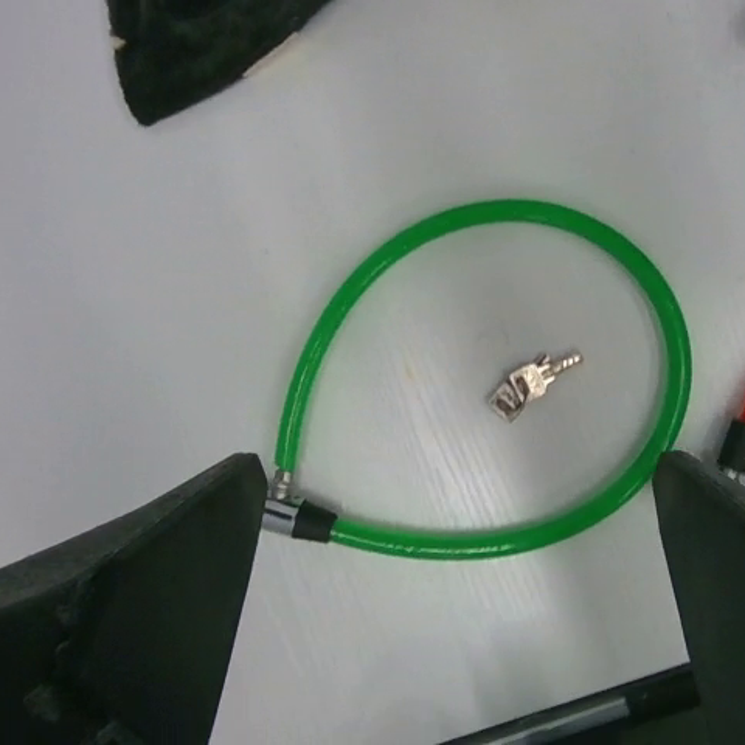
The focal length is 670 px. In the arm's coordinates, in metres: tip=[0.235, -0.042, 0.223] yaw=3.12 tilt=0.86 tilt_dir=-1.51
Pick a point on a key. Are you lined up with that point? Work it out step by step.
Key: at (523, 387)
Where the gripper would land if lowered straight down: (502, 398)
Gap right in the image: about 0.012 m
Gap up in the image: about 0.005 m
Image right, in the arm's axes = (cos(yaw), sin(yaw)) = (cos(3.12), sin(3.12)) = (-1.000, 0.022)
Image up, in the arm's axes = (-sin(yaw), cos(yaw)) = (-0.022, -1.000)
Move = gap right * image right + gap up * image up = 0.012 * (-1.000, 0.022) + 0.005 * (-0.022, -1.000) = (-0.012, -0.005) m
Goal = tip + move = (0.235, -0.042) + (-0.012, -0.005) = (0.223, -0.047) m
Distance to move = sqrt((-0.012)^2 + (-0.005)^2) = 0.013 m
Lined up (within 0.02 m)? 0.013 < 0.02, so yes
